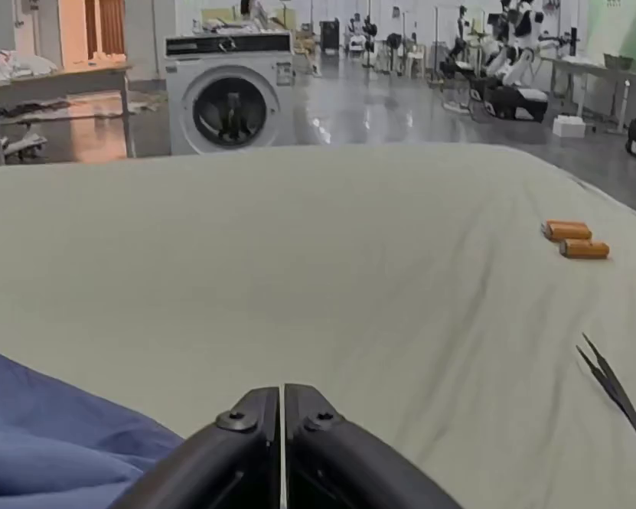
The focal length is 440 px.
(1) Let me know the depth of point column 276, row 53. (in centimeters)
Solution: 181.3
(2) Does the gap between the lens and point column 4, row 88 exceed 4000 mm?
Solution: Nope.
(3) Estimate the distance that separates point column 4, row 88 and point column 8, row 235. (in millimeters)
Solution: 1687
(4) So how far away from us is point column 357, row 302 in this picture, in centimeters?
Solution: 44.6
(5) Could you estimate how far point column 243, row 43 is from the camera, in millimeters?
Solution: 1768
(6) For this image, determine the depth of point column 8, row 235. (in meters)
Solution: 0.553
